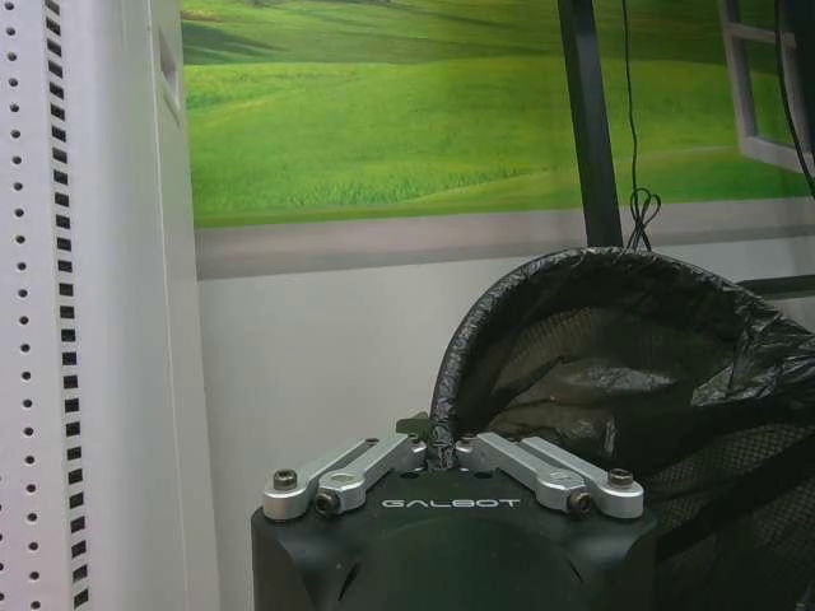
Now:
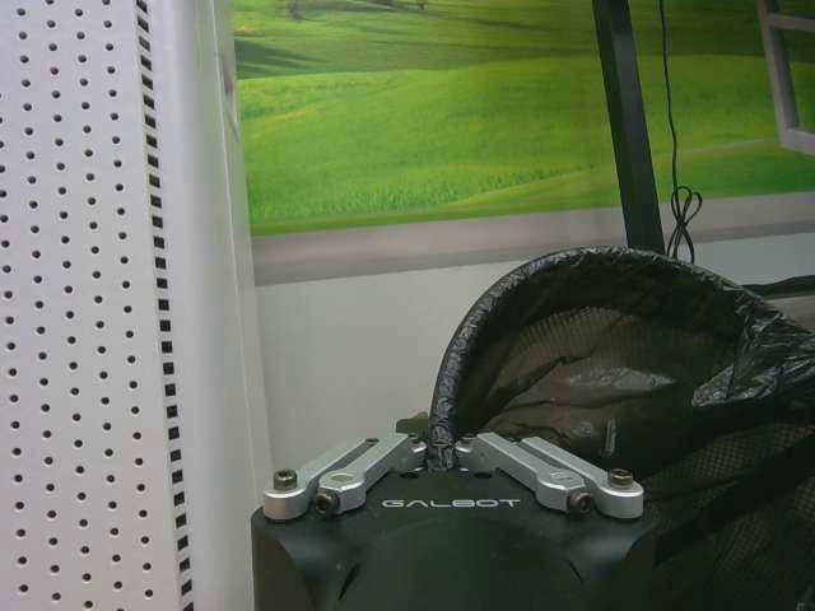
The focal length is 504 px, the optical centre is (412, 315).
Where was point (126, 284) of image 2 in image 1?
[22, 266]
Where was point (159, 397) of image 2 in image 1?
[57, 390]
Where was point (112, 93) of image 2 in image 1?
[12, 57]
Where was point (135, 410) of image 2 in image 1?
[27, 403]
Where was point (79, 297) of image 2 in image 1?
out of view
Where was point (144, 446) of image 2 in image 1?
[37, 442]
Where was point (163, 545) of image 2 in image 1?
[55, 552]
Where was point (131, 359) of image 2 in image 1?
[25, 348]
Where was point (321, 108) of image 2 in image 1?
[280, 98]
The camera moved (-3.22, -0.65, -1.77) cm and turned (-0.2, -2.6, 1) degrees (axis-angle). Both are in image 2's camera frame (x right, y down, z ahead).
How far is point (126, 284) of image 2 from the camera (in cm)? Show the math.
Same point in image 1: (22, 266)
Lens distortion: small
With the camera's turn undone = (22, 266) rotated by (0.2, 2.6, -1) degrees = (56, 272)
Parallax in x = 56 - 126 = -70 px
Pixels from centre = 56 - 412 = -356 px
Depth = (focal length * move right - pixels from centre * move ahead) / parallax = (504 * (-3.22) - (-356) * (-1.77)) / (-70) = (-1622.88 - 630.12) / (-70) = -2253 / (-70) = 32.2 cm
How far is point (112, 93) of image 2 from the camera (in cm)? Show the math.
Same point in image 1: (12, 57)
Lens distortion: small
With the camera's turn undone = (12, 57) rotated by (0.2, 2.6, -1) degrees = (43, 70)
Parallax in x = 43 - 112 = -69 px
Pixels from centre = 43 - 412 = -369 px
Depth = (focal length * move right - pixels from centre * move ahead) / parallax = (504 * (-3.22) - (-369) * (-1.77)) / (-69) = (-1622.88 - 653.13) / (-69) = -2276.01 / (-69) = 33.0 cm
